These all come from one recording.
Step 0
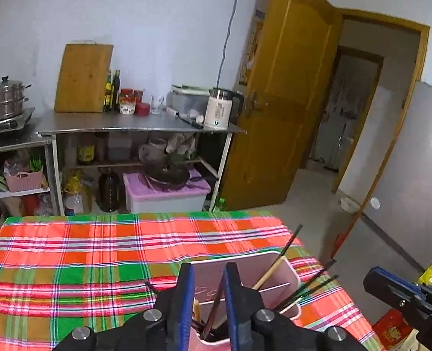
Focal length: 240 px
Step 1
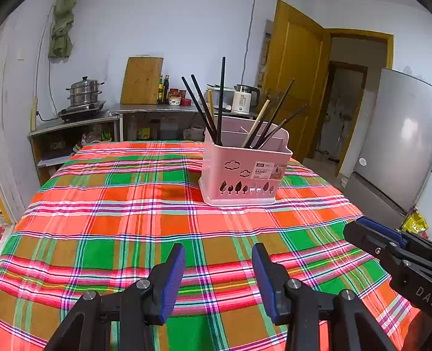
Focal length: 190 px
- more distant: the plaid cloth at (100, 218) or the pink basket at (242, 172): The pink basket
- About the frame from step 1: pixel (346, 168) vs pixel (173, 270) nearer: Pixel (173, 270)
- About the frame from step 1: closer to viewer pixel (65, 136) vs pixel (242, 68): Pixel (65, 136)
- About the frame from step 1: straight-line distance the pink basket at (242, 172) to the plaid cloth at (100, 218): 0.242 meters
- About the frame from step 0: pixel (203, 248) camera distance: 0.486 meters
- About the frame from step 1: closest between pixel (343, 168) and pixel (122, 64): Pixel (122, 64)
